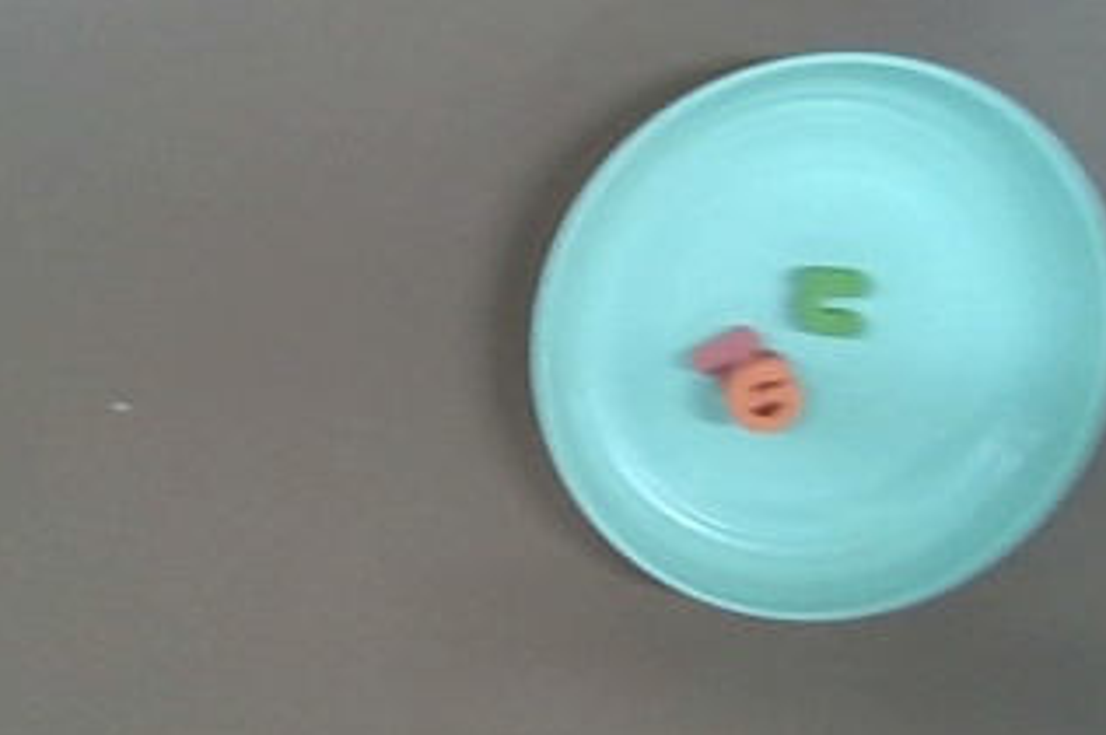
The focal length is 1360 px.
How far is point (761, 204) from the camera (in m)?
0.467
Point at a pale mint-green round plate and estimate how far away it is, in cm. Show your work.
Location: (950, 425)
Endpoints: (829, 57), (829, 617)
Apparent size = 617 - 57 = 560 px
True size ~ 19.7 cm
Distance from the camera = focal length * true size / apparent size = 1360 * 19.7 / 560 = 47.8 cm
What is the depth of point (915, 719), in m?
0.522
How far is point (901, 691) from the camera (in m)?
0.519
